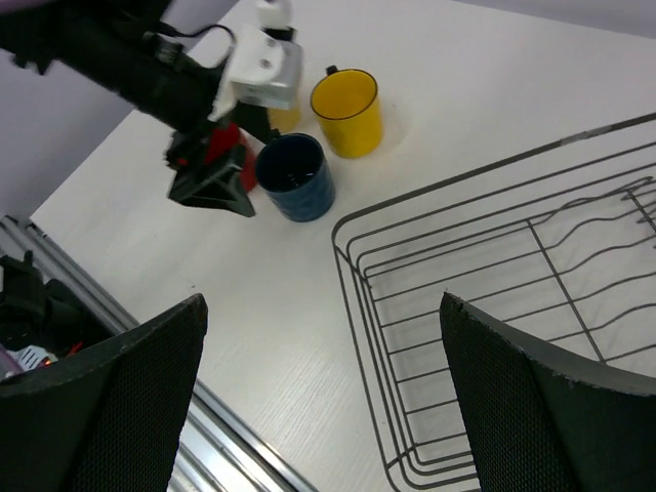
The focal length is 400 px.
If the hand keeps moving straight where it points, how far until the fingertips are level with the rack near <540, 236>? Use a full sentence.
Along the tool axis, the rack near <540, 236> sits beyond the tool tip by 220 millimeters.
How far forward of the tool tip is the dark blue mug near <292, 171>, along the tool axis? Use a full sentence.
The gripper's remaining advance to be level with the dark blue mug near <292, 171> is 351 millimeters.
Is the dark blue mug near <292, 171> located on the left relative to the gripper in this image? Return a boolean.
true
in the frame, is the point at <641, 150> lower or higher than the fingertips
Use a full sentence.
In the frame, the point at <641, 150> appears higher than the fingertips.
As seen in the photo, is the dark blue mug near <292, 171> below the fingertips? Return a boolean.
False.
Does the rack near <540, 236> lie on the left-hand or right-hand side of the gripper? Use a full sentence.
Measured against the claw, the rack near <540, 236> lies right.
